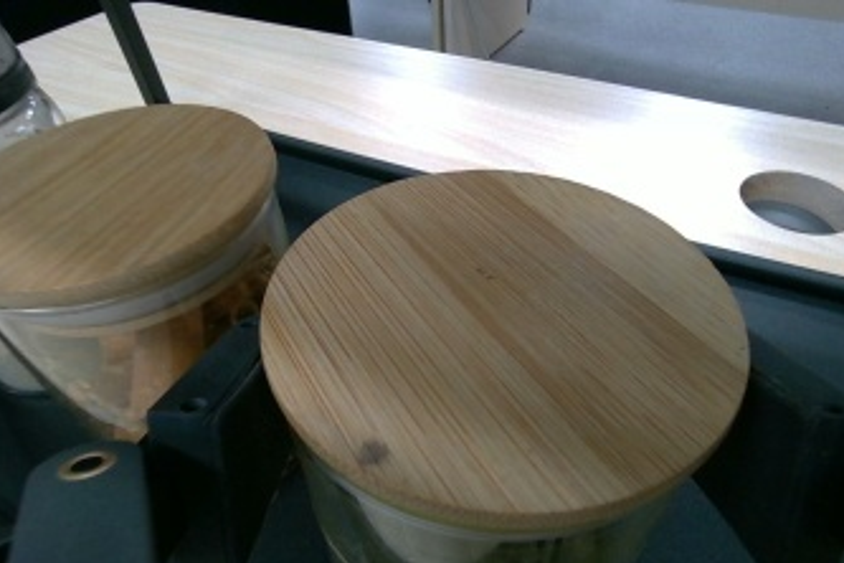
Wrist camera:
Input: Tell me how wide the wooden lid at (x=505, y=343) is. No need to be exact. Tell me briefly.
Output: roughly 6 cm
Input: Estimate depth: the wooden lid at (x=505, y=343). No need to be exact. Tell me briefly.
Output: 7 cm, roughly.
